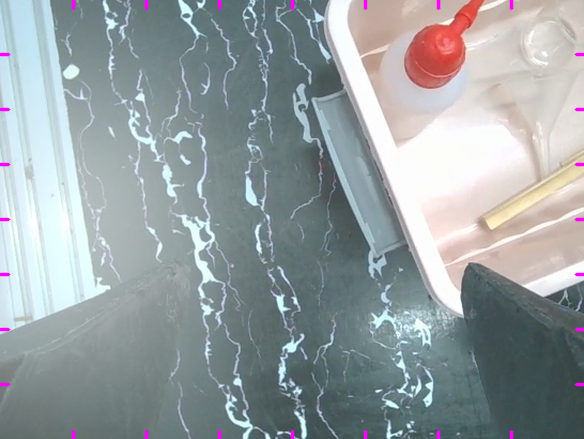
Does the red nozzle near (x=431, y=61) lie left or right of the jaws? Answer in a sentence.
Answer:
With the gripper as reference, the red nozzle near (x=431, y=61) sits to the right.
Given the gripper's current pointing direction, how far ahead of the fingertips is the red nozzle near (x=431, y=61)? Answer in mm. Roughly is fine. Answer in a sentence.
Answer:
The gripper's remaining advance to be level with the red nozzle near (x=431, y=61) is 156 millimetres.
